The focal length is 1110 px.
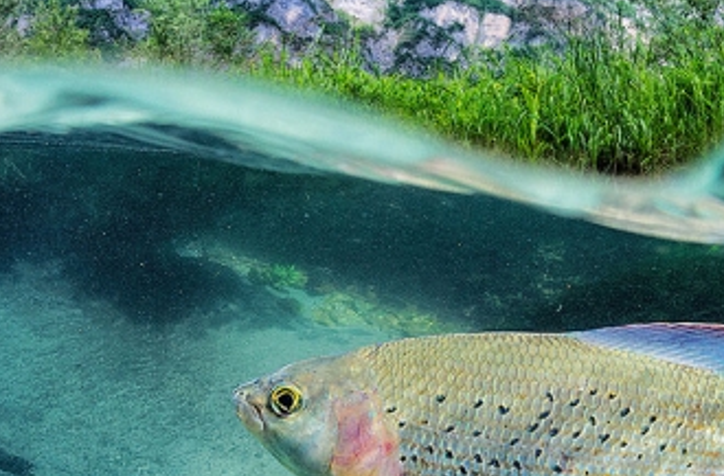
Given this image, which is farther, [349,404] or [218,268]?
[218,268]

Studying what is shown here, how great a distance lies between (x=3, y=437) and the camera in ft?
21.7

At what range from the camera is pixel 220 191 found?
21.8 ft

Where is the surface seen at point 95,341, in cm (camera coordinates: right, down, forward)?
(-156, 60, 654)

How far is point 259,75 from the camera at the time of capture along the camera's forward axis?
25.5 feet

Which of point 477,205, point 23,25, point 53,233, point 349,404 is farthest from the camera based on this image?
point 23,25

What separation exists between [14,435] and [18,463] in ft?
0.65

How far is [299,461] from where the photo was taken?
226cm

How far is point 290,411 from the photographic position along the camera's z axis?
222 cm

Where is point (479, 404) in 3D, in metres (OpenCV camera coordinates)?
(0.24, 0.35, 2.32)

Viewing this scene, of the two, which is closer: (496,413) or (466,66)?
(496,413)

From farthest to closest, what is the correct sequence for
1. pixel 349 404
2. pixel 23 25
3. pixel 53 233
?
pixel 23 25, pixel 53 233, pixel 349 404

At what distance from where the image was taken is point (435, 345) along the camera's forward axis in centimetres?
240

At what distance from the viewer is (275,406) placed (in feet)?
7.29

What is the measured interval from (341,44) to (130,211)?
3.47 meters

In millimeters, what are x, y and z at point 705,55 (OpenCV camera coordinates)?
(2465, -1309, 7911)

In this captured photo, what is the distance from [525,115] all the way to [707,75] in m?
1.33

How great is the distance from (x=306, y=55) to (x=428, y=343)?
6.92 metres

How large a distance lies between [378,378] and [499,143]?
413 cm

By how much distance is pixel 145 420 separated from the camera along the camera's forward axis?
5918mm

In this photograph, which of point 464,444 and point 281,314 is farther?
point 281,314

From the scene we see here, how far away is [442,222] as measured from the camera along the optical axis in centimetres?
604

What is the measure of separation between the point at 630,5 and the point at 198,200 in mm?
6830
